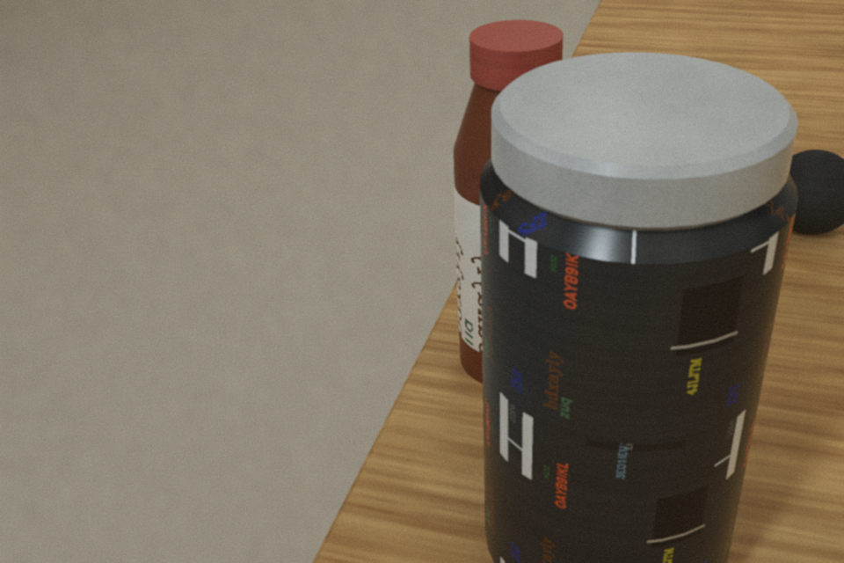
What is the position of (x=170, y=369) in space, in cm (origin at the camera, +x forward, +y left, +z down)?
(163.8, 43.4, 15.1)

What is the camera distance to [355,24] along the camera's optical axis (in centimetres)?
313.1

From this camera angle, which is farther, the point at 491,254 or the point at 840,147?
the point at 840,147

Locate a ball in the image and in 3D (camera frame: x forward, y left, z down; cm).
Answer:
(818, 191), at (41.4, -17.3, -3.9)

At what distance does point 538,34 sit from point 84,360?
4.996 feet

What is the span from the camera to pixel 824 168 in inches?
16.35

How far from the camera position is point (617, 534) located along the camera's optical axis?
24.0 centimetres

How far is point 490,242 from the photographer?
0.727ft

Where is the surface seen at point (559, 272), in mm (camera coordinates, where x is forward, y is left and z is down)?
(204, -30, -2)

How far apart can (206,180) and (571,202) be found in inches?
83.29

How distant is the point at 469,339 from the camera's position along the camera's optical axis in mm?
354

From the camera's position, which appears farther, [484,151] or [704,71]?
[484,151]

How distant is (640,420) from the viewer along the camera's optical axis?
0.717ft

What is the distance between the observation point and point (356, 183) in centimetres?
218.3

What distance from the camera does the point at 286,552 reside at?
128.9 centimetres

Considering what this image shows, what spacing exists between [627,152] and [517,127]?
2.6 cm

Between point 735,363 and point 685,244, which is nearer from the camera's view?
point 685,244
